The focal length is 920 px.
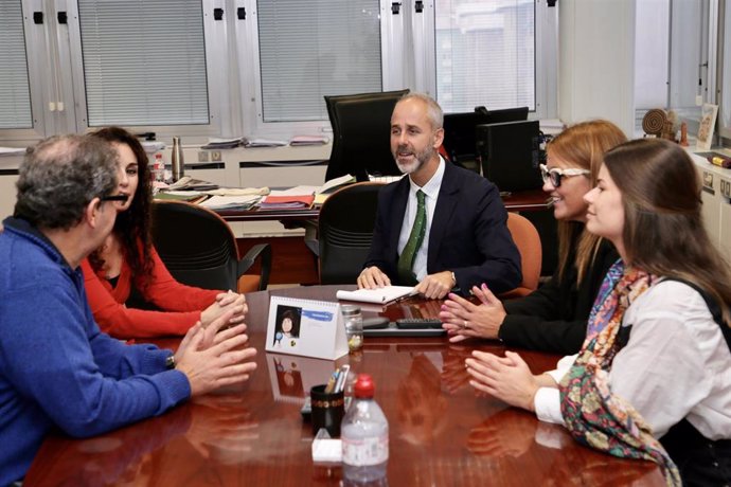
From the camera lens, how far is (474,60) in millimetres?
7141

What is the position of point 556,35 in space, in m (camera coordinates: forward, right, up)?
(7.05, 1.46, 1.59)

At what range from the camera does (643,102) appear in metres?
6.36

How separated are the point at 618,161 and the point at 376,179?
9.73ft

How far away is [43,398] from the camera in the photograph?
1.74 meters

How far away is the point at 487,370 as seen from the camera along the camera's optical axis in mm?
1902

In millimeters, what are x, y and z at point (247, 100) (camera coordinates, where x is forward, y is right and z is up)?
(7113, -911, 1107)

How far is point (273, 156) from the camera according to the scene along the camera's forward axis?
22.2 feet

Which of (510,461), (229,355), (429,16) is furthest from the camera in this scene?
(429,16)

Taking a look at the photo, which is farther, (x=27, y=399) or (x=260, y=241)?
(x=260, y=241)

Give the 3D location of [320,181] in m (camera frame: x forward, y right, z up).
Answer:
(6.77, -0.33, 0.45)

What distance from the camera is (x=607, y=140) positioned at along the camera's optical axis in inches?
96.6

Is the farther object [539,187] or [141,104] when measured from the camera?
[141,104]

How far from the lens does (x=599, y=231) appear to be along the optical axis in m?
1.91

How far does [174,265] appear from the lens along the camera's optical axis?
393 centimetres

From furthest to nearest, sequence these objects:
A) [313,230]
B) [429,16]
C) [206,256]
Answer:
[429,16] → [313,230] → [206,256]

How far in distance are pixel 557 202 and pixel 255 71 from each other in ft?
16.1

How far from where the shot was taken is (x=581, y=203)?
248 centimetres

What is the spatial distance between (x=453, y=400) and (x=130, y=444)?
2.16ft

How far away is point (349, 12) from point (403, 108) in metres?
3.57

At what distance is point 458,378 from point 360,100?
3410mm

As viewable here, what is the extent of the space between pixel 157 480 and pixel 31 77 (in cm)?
612
